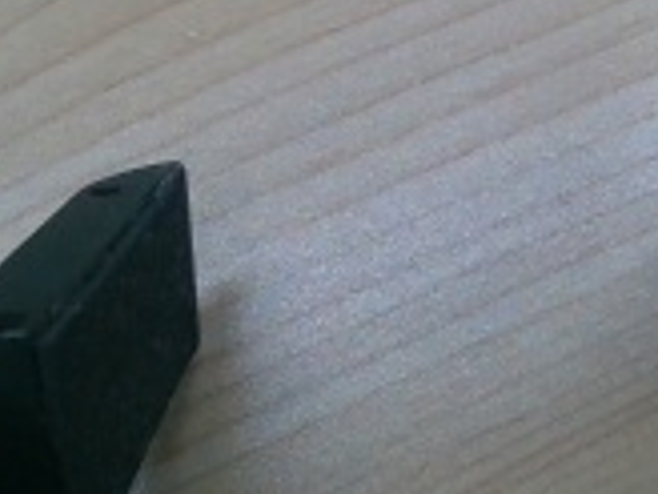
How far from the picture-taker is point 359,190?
11.7cm

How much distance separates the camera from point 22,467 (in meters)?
0.066

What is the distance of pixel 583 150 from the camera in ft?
0.382

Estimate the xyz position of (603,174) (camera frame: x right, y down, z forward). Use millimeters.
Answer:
(37, -10, 115)

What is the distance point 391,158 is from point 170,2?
0.043 metres

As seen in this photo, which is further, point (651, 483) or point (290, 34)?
point (290, 34)

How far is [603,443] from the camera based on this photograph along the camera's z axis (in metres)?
0.101

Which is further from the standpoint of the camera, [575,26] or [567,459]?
[575,26]

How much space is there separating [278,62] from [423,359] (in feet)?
0.159

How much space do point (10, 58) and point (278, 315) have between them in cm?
5.7

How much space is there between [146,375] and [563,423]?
50 millimetres

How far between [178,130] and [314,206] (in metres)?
0.023

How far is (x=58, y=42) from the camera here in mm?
130

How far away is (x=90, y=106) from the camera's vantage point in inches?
4.94

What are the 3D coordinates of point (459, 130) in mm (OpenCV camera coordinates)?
(18, -16, 119)

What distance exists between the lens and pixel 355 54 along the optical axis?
0.412ft

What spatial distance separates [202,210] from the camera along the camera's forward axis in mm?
117

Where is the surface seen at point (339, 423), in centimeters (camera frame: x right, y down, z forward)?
(0.1, 2.1, 10.5)

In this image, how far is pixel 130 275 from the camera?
77mm

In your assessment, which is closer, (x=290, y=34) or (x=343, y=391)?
(x=343, y=391)

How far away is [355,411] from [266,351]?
0.043ft
